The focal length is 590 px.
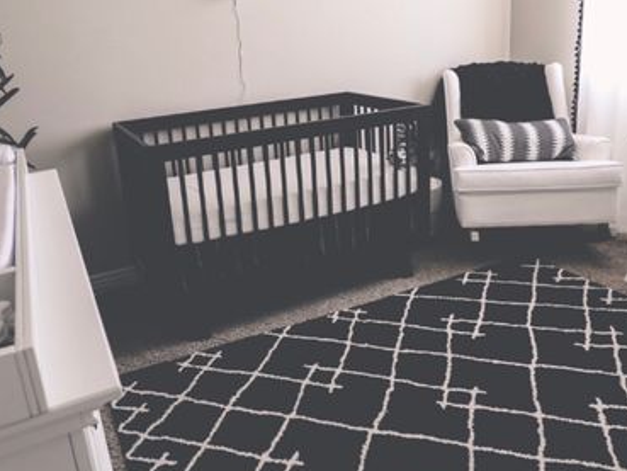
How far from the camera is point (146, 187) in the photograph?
7.41 ft

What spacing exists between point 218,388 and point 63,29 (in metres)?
1.71

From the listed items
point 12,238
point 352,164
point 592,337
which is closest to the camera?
point 12,238

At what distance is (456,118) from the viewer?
3.31 metres

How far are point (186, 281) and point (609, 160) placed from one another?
2.20 m

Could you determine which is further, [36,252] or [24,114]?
[24,114]

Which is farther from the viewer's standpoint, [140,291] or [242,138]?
[140,291]

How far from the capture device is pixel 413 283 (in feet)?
9.35

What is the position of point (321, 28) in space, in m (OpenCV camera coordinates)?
(0.04, -1.14, 3.12)

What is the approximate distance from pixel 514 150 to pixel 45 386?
2.78 metres

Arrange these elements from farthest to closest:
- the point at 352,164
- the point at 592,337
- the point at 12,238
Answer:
the point at 352,164, the point at 592,337, the point at 12,238

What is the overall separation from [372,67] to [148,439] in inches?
92.9

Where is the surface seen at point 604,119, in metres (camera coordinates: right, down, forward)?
(1.60, -0.65, 3.29)

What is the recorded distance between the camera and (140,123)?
273 cm

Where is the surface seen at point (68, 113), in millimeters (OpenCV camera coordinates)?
(-1139, -571, 2615)

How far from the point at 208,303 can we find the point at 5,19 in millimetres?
1511

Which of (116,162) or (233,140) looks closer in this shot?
(233,140)

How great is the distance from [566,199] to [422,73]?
116 centimetres

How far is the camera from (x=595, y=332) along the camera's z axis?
91.4 inches

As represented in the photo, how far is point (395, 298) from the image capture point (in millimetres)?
2686

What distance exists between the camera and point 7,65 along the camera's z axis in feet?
8.03

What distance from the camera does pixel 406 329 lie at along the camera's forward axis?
2.41 metres

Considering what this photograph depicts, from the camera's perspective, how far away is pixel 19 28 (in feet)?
7.96
